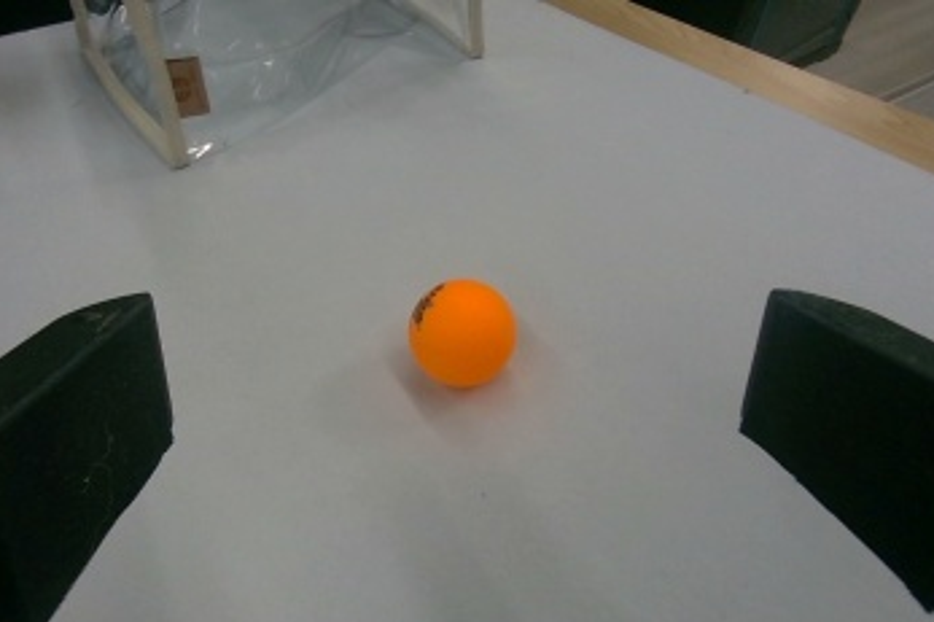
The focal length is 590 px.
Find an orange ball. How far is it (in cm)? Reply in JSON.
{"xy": [461, 332], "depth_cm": 20.5}
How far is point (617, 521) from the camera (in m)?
0.191
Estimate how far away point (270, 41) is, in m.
0.451
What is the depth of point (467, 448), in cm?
21.1
